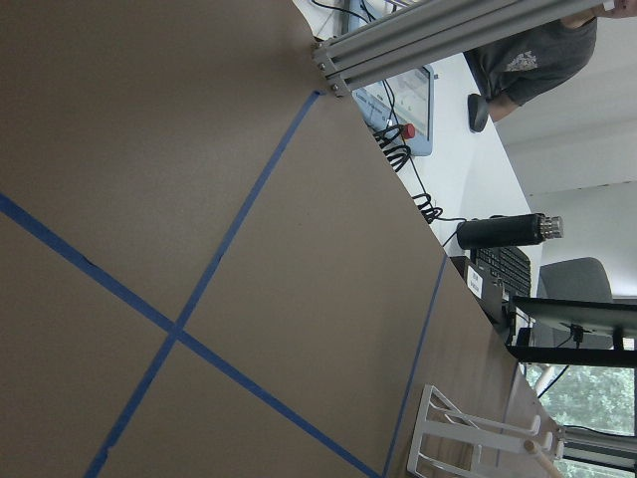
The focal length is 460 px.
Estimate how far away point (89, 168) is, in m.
0.363
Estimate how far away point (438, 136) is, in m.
1.093
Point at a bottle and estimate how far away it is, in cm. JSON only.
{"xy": [501, 231], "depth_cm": 106.4}
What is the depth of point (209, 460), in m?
0.425
